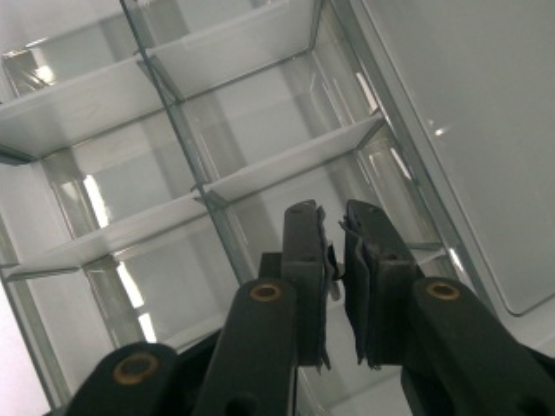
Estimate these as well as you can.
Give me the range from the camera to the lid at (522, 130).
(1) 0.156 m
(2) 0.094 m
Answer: 1
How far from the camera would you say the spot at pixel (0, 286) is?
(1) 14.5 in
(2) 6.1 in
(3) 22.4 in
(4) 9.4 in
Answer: 2
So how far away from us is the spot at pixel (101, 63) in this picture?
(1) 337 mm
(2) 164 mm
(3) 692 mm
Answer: 2
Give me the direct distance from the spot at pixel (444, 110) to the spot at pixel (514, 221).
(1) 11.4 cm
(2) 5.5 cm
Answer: 2
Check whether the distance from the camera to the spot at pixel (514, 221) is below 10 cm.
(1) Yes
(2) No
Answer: 2
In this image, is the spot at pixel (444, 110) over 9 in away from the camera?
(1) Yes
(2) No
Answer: 2
